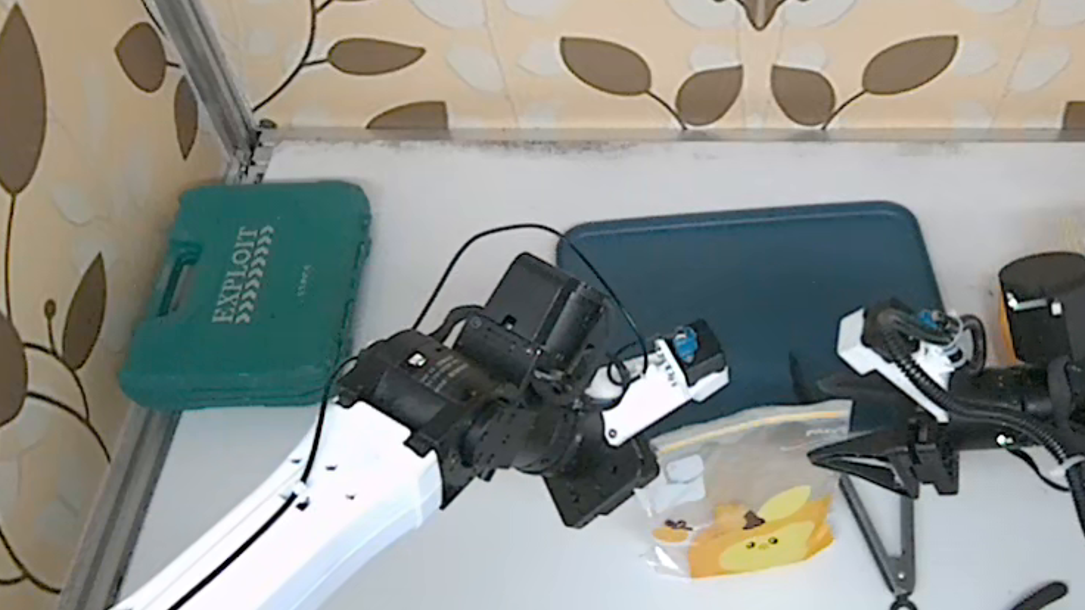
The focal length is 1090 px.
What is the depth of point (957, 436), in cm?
73.6
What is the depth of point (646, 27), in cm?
115.4
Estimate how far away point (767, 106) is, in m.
1.241
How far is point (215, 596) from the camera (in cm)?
45.7
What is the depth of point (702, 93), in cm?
123.0
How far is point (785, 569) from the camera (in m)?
0.905
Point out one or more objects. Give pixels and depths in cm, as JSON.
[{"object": "green plastic tool case", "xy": [252, 310], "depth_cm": 102.2}]
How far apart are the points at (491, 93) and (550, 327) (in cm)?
66.7
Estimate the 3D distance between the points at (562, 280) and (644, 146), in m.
0.640
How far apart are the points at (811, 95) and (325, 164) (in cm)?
55.6
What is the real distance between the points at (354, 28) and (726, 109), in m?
0.416
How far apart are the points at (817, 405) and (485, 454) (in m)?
0.299
